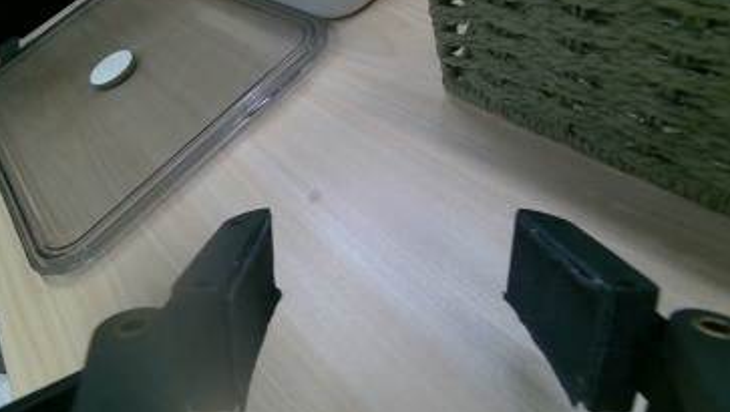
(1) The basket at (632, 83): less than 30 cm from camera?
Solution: yes
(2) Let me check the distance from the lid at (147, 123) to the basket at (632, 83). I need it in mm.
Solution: 249 mm
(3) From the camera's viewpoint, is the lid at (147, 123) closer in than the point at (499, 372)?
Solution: no
